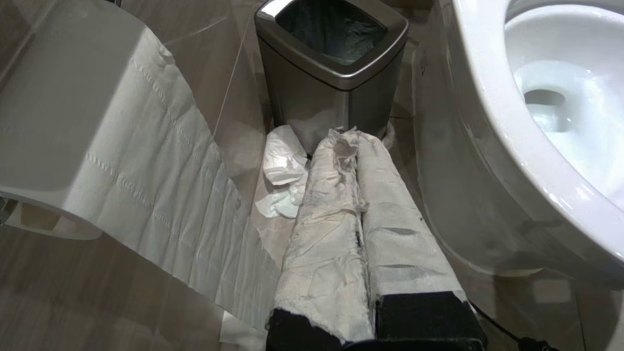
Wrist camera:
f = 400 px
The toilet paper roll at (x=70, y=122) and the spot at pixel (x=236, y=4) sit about 49.3 centimeters from each other.
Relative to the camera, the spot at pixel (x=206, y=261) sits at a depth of 30.8 centimeters.
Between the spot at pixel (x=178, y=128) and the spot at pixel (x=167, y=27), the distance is 20.8 centimeters.
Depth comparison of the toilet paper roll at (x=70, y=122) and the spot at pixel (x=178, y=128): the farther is the spot at pixel (x=178, y=128).
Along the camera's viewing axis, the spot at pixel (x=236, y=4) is 60.4 centimeters out.
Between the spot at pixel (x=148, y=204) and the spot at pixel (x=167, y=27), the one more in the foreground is the spot at pixel (x=148, y=204).
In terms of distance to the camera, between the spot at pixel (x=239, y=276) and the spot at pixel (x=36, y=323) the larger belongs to the spot at pixel (x=239, y=276).
